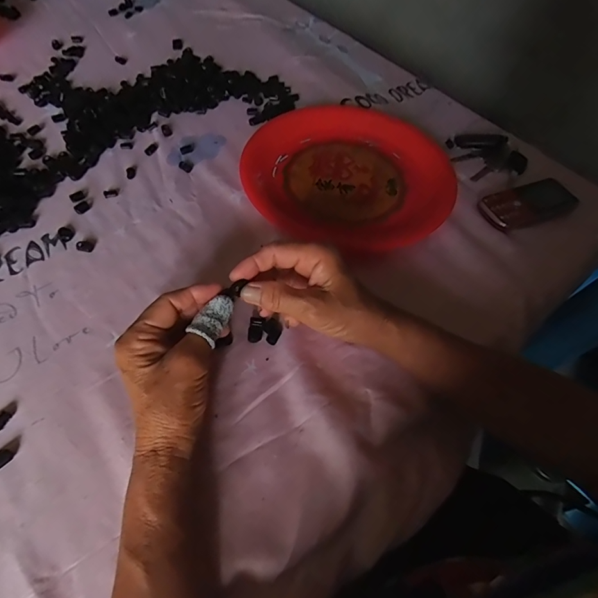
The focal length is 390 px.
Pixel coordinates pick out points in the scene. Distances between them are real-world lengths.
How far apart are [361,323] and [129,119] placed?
44.9cm

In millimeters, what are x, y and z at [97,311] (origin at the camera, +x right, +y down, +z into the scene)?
(-196, 12, 381)

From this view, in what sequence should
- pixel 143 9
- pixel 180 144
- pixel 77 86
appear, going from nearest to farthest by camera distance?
pixel 180 144
pixel 77 86
pixel 143 9

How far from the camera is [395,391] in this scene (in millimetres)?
350

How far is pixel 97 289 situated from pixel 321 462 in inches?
10.75

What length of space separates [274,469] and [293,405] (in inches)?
2.12

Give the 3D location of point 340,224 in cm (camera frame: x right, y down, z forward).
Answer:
(4.8, -8.6, 45.2)

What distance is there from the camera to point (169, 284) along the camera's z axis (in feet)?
1.324

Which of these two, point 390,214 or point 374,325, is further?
point 390,214

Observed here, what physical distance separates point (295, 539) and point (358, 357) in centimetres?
16.0

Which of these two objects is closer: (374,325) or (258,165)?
(374,325)

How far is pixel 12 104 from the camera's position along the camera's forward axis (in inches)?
21.45

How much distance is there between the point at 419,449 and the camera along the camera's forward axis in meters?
0.332

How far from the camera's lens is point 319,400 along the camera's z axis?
33.8cm

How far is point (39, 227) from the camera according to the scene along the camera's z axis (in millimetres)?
429

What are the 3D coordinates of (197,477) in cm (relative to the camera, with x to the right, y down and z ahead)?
(-7.8, 13.7, 30.2)

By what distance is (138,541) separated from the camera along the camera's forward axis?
23.5cm

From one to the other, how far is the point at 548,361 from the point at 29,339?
2.177 feet

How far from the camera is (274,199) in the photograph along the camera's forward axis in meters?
0.473

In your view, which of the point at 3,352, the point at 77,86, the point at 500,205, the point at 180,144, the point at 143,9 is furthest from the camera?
the point at 143,9

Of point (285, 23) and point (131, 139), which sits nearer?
point (131, 139)

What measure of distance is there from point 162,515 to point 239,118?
51.4cm

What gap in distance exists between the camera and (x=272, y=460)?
0.313 metres
